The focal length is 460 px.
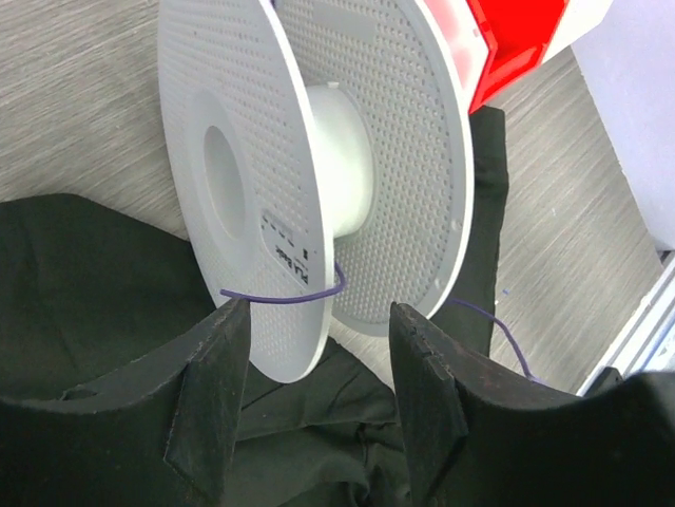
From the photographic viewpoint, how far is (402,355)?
12.1 centimetres

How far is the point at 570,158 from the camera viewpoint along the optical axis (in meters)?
0.516

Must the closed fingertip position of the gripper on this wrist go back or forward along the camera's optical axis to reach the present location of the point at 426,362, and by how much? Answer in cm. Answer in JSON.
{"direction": "back", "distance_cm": 5.6}

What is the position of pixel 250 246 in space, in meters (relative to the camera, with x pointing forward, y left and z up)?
(0.202, 0.039, 0.003)

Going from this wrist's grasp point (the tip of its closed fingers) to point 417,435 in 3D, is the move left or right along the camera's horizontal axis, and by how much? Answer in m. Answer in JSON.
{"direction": "right", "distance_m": 0.025}

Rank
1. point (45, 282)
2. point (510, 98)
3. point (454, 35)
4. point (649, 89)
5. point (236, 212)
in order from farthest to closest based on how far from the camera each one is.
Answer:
point (649, 89) → point (510, 98) → point (454, 35) → point (45, 282) → point (236, 212)

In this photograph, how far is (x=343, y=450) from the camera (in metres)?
0.315

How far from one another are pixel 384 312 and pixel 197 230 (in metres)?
0.129

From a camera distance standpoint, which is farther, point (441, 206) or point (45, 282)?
point (45, 282)

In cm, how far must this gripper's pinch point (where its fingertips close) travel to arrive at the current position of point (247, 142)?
7.2

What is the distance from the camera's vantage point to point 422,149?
0.606ft

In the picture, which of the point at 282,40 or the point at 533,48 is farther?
the point at 533,48

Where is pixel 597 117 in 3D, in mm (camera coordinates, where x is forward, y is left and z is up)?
(544, -307, 160)

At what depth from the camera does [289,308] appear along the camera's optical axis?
17.9cm

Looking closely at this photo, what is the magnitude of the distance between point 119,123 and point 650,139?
1.895ft

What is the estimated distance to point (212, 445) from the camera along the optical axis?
0.097 meters

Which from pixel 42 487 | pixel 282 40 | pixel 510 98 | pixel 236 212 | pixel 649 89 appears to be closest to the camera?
pixel 42 487

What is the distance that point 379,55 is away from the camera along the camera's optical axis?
7.55 inches

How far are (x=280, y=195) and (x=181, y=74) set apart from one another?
10.8cm

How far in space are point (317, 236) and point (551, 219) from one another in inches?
16.72

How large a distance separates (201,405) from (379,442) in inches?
11.29

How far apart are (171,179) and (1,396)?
160 mm

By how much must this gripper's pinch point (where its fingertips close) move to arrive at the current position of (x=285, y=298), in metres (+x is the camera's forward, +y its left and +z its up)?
(0.030, 0.014, 0.001)

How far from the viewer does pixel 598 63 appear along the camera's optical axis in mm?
532

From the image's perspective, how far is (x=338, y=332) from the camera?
0.361 metres

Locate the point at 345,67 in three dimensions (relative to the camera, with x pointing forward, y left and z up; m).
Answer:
(0.213, -0.004, 0.087)

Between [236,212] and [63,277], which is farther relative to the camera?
[63,277]
